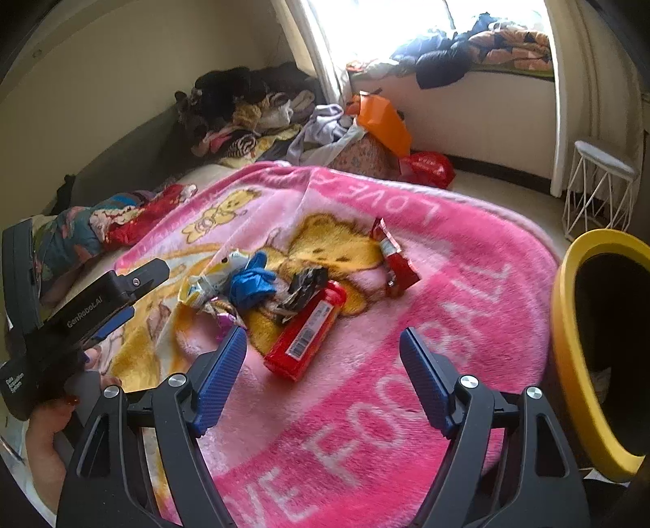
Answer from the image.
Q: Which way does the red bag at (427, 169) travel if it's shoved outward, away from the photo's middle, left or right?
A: right
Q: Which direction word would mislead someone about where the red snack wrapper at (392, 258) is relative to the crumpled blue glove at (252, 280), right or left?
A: left
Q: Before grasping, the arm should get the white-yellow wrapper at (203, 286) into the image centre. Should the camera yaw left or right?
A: left
